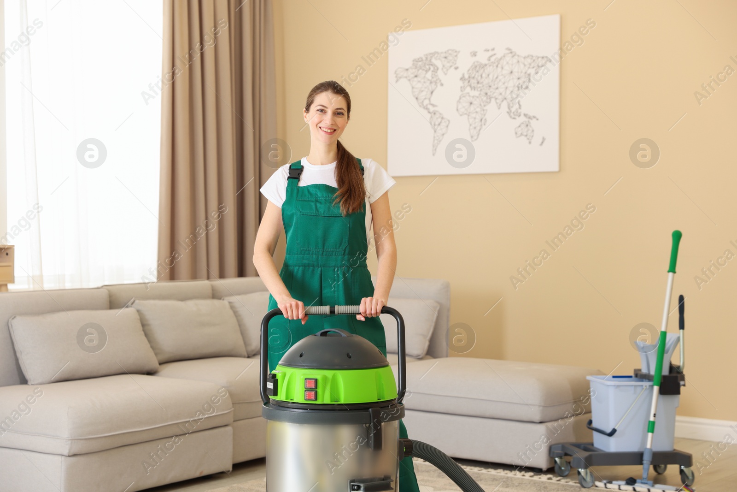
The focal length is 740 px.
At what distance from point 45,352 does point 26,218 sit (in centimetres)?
96

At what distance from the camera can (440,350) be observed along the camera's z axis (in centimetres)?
412

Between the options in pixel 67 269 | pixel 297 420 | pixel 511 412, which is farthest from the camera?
pixel 67 269

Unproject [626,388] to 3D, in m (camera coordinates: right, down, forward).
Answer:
(1.08, 0.60, 3.12)

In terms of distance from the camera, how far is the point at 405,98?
16.0ft

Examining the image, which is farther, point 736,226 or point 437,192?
point 437,192

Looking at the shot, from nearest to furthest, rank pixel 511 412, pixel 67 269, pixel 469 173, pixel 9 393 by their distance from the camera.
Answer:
pixel 9 393 → pixel 511 412 → pixel 67 269 → pixel 469 173

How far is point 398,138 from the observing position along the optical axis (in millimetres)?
4887

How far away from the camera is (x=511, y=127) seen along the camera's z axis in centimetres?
453

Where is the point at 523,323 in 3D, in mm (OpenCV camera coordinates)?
(944, 476, 4527)

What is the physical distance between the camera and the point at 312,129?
6.07ft

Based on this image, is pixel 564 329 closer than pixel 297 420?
No

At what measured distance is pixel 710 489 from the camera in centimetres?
303

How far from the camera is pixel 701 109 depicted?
160 inches

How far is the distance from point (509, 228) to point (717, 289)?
47.5 inches

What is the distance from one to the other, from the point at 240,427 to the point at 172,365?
478 millimetres

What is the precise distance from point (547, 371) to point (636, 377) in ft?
1.32

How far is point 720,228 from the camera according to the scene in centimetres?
402

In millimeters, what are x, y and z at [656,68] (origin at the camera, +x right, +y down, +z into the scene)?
(1621, -1002, 4176)

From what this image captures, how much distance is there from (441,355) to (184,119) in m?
2.05

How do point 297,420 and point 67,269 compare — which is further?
point 67,269

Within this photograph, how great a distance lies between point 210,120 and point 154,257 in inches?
36.4

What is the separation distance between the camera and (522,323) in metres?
4.53
